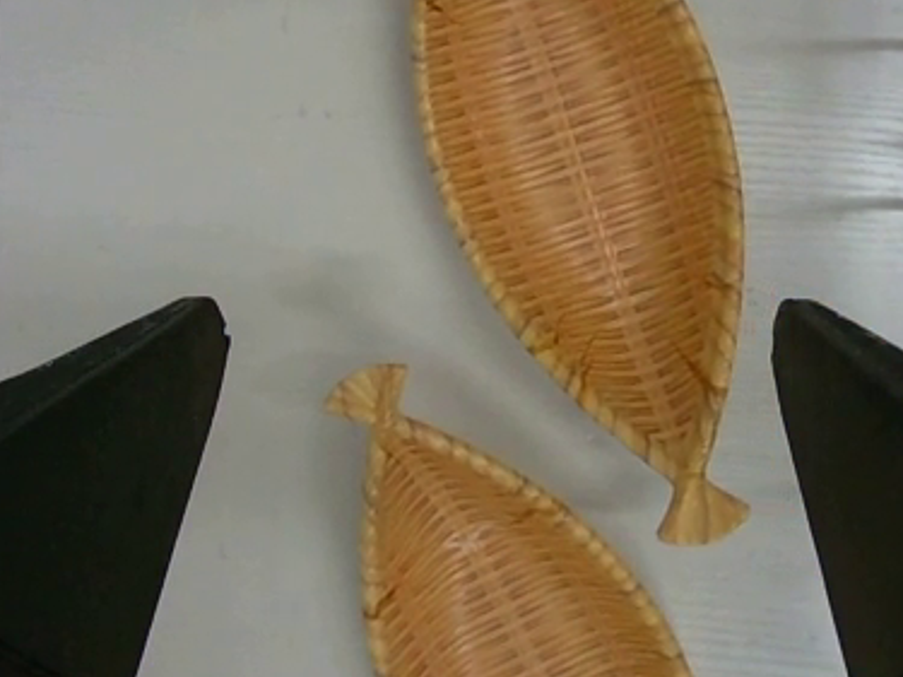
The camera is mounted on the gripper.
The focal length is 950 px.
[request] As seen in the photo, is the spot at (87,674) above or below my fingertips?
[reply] In the photo, the spot at (87,674) is below the fingertips.
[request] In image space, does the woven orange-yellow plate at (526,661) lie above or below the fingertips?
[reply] In the photo, the woven orange-yellow plate at (526,661) is below the fingertips.
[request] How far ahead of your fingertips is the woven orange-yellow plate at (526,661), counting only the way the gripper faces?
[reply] 1.3 centimeters in the pointing direction.
